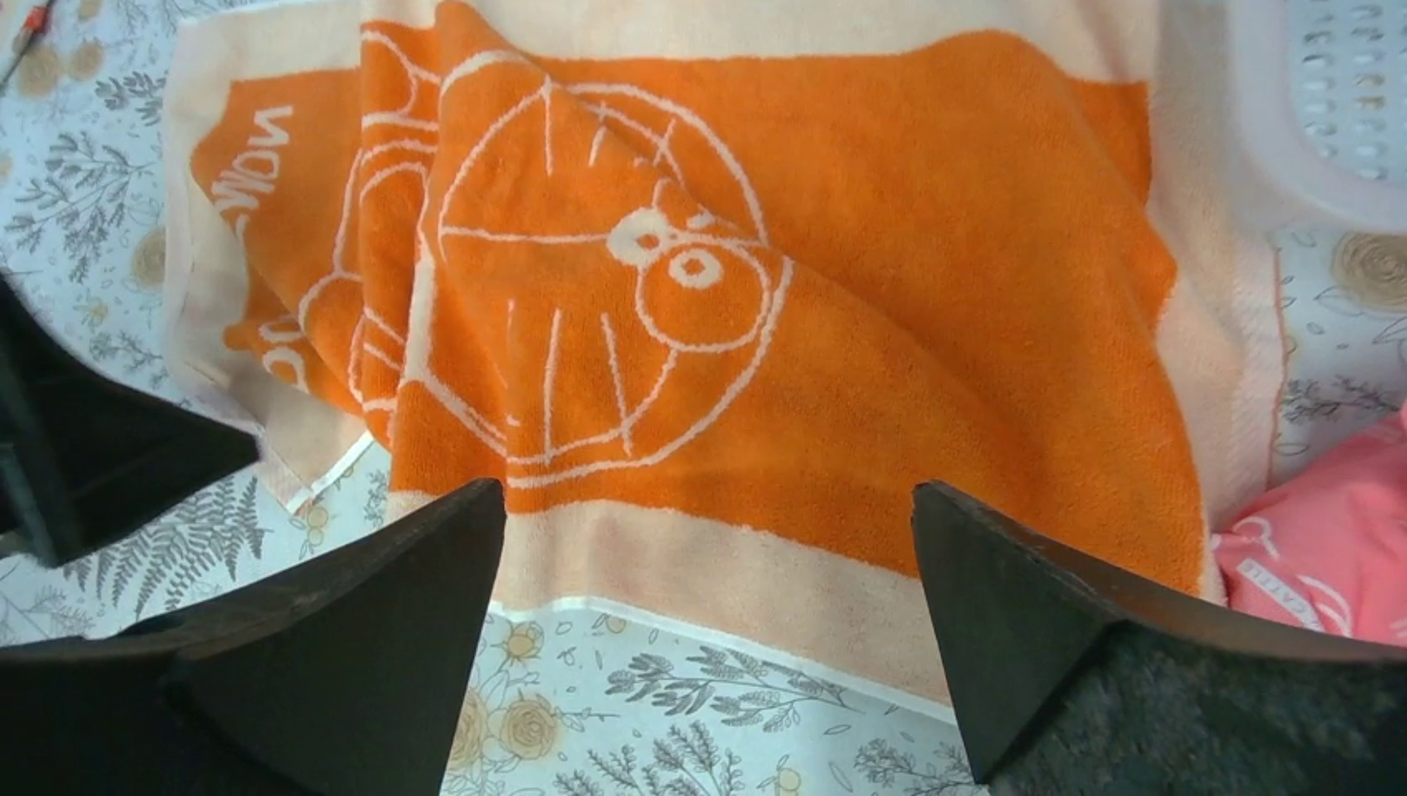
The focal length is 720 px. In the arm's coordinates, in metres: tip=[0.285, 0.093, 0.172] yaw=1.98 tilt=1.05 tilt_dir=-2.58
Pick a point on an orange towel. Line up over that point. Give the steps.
Orange towel: at (715, 266)
Going straight down, the gripper lands at: (801, 503)
Gap right in the picture ≈ -0.031 m
Gap up in the picture ≈ 0.096 m
Picture right, in the arm's axes = (cos(yaw), sin(yaw)) = (cos(1.98), sin(1.98)) = (-0.398, 0.917)
Picture up, in the arm's axes = (-sin(yaw), cos(yaw)) = (-0.917, -0.398)
Move = gap right × picture right + gap up × picture up = -0.031 × (-0.398, 0.917) + 0.096 × (-0.917, -0.398) = (-0.076, -0.067) m
New position = tip + move = (0.285, 0.093) + (-0.076, -0.067) = (0.209, 0.026) m
Length of the move = √((-0.076)² + (-0.067)²) = 0.101 m
Lined up before moving (within 0.02 m)? 0.101 ≥ 0.02, so no
